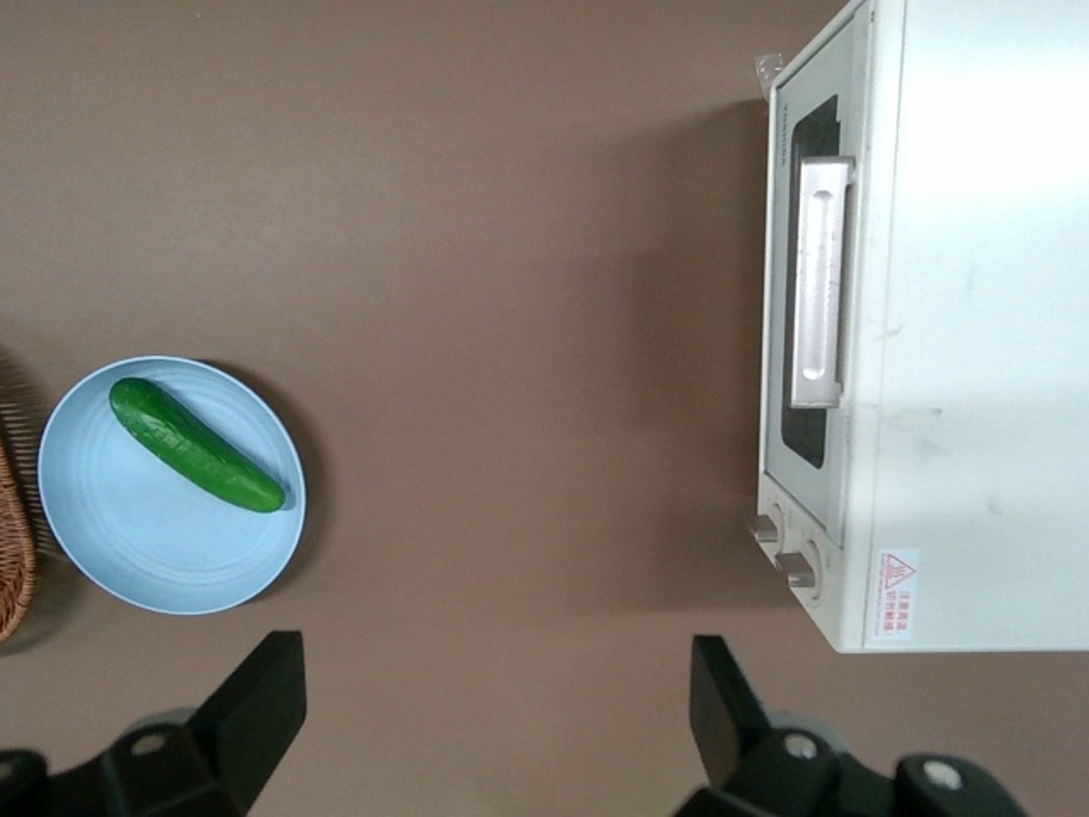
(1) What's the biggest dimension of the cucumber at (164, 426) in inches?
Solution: Maybe 6.2 inches.
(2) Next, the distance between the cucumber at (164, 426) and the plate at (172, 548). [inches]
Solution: Around 4.8 inches, point to point.
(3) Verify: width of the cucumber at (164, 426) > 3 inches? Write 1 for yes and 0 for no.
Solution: 0
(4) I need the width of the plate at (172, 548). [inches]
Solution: I'd put it at 8.6 inches.
